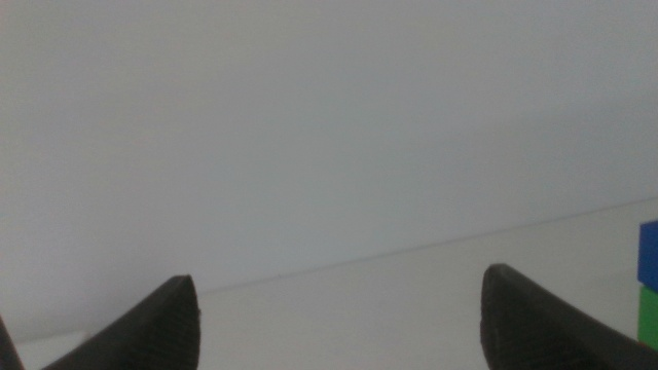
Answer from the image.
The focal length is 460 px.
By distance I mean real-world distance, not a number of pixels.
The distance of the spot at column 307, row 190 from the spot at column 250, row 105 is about 0.14m.
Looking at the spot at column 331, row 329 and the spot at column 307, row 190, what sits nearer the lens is the spot at column 331, row 329.
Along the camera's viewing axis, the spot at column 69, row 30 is 0.56m out.
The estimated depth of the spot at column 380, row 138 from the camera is 0.64m.
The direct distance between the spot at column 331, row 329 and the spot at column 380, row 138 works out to 0.26m.
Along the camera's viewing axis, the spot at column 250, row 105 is 0.61m out.
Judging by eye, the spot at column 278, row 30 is 0.59m from the camera.
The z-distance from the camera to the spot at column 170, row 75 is 0.59m.
